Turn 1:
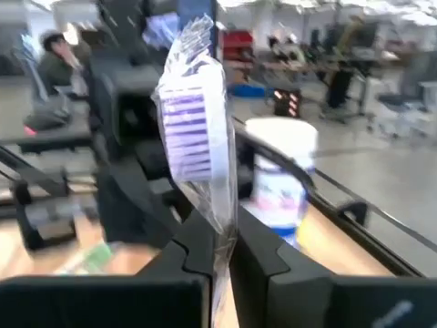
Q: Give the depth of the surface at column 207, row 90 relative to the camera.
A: 3.0 in
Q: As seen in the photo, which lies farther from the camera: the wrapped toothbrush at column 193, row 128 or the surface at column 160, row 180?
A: the surface at column 160, row 180
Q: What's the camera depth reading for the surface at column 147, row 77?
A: 9.1 in
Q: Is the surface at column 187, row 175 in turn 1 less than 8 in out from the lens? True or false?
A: true
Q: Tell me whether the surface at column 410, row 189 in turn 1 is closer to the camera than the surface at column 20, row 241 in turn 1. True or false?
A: false
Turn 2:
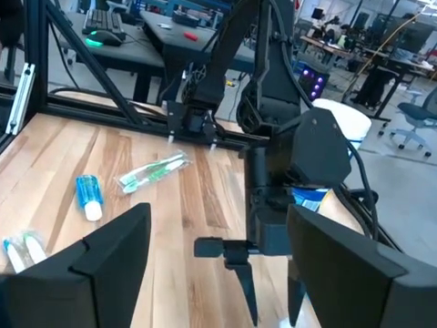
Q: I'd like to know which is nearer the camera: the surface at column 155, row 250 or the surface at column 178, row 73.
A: the surface at column 155, row 250
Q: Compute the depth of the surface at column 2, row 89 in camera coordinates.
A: 25.1 in
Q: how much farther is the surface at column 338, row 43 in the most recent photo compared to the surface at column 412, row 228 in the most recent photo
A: 97.0 in
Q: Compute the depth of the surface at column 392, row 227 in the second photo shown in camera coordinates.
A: 98.9 in
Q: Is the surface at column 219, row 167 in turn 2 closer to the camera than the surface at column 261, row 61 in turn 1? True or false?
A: true
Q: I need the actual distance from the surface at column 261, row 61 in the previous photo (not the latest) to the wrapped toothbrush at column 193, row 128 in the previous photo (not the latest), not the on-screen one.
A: 218.7 in
